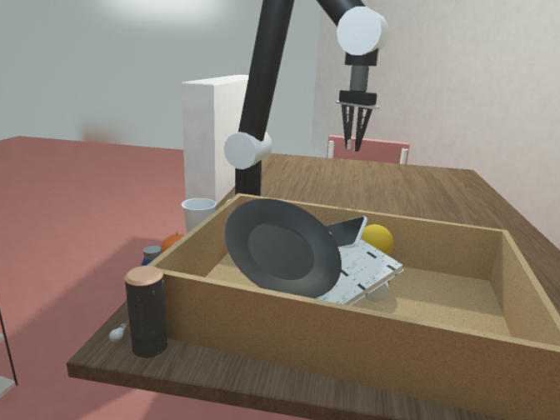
Looking through the camera, the plate at (282,247) is about 73.0 centimeters away.
Looking through the camera, the spot at (192,322) is about 63.3 centimeters away.
Looking through the camera, the can at (147,311) is about 58.1 centimeters away.
Looking through the camera, the bulb at (117,333) is about 63.6 centimeters away.
Looking through the camera, the spot at (252,184) is about 111.9 centimeters away.
Looking through the camera, the spot at (547,289) is about 85.5 centimeters away.
